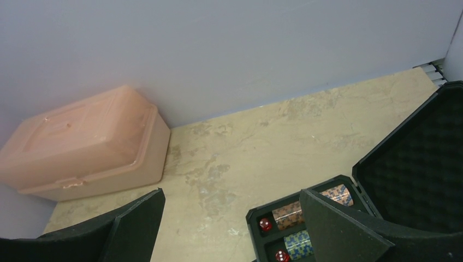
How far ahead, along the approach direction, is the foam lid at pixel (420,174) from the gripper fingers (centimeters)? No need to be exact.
about 13 centimeters
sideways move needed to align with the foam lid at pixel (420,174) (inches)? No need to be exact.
right 11 inches
